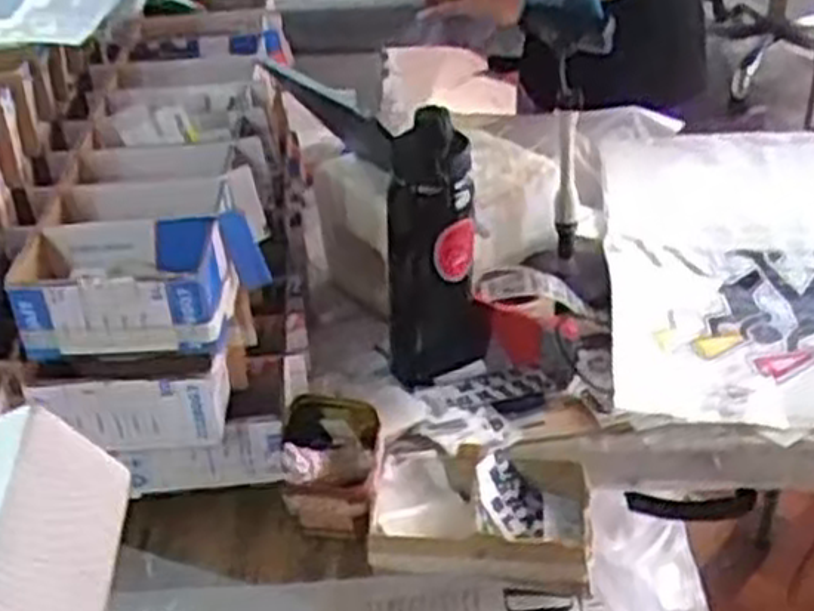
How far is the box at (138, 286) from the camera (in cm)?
89.1
